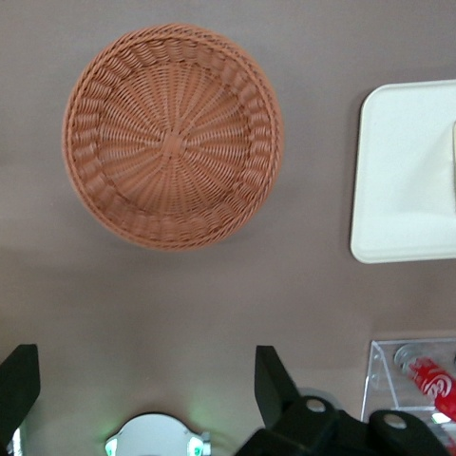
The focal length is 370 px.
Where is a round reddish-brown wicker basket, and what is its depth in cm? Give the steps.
Position in the image: (173, 121)
Opposite edges: (94, 58), (251, 215)
Apparent size = sqrt((251 - 94)^2 + (215 - 58)^2) = 222 px
Actual size ≈ 28.8 cm
Depth = focal length * actual size / apparent size = 370 * 28.8 / 222 = 48.0 cm
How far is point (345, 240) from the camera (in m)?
0.584
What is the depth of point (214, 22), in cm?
48.8
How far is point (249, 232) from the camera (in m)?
0.581
